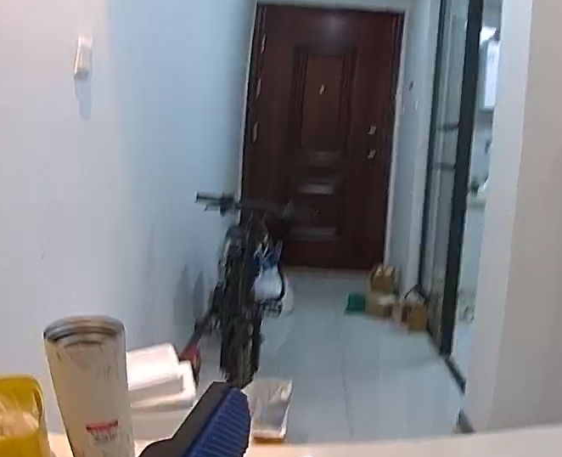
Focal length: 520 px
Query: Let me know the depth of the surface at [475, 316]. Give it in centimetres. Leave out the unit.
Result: 181.4
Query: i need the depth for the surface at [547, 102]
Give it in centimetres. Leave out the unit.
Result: 141.1
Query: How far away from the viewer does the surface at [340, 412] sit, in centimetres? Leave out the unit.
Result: 209.3
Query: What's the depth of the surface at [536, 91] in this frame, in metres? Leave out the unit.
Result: 1.411
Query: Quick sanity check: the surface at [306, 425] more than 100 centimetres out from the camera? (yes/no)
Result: Yes
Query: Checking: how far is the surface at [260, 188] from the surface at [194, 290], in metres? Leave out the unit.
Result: 1.602
